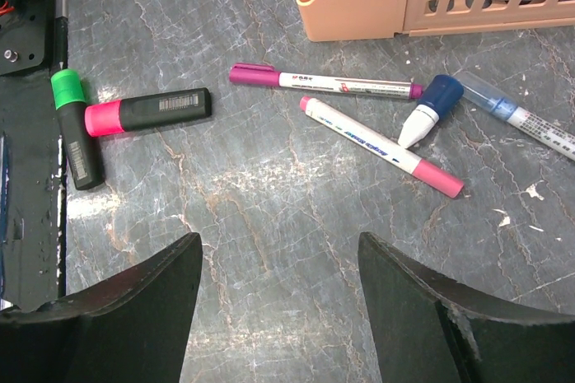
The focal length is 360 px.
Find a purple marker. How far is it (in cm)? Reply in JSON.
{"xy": [259, 74], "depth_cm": 26.6}
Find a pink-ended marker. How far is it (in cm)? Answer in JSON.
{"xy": [342, 123], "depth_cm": 24.6}
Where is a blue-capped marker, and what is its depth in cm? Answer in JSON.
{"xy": [441, 96], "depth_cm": 22.4}
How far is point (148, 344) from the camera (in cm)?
8.9
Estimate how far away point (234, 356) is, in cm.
24.9
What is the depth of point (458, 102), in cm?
23.8
